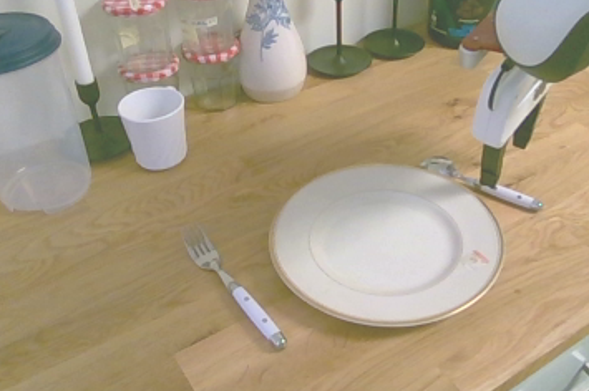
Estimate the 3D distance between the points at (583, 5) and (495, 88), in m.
0.165
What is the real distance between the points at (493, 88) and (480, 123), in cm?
4.9
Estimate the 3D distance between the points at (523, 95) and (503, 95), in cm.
5.3
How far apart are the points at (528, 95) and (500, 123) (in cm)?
6.1
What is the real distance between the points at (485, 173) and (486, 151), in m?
0.039
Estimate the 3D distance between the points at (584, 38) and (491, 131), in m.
0.189
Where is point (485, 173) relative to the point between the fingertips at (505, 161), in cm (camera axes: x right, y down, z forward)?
-3.4, 1.4, -3.7
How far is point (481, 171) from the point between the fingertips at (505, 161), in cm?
5.2
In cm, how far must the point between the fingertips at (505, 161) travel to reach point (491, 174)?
5.3
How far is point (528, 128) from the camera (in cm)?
80.3
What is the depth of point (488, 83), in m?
0.642
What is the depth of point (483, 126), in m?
0.662
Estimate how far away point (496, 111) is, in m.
0.645
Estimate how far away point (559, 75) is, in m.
0.517
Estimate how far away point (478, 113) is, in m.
0.658
